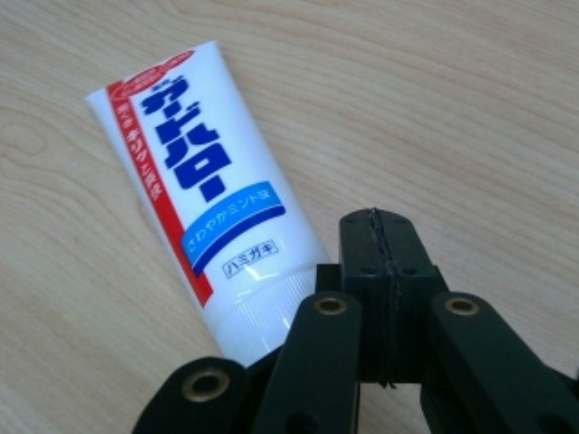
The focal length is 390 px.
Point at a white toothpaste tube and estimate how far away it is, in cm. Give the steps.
Pixel: (172, 114)
Opposite edges: (163, 233), (280, 171)
Apparent span = sqrt((280 - 163)^2 + (233 - 171)^2) = 132 px
Real span ≈ 4.7 cm
Depth = focal length * real span / apparent span = 390 * 4.7 / 132 = 13.9 cm
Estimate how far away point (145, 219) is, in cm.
15.1
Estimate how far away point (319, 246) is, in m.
0.140
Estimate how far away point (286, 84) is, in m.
0.177
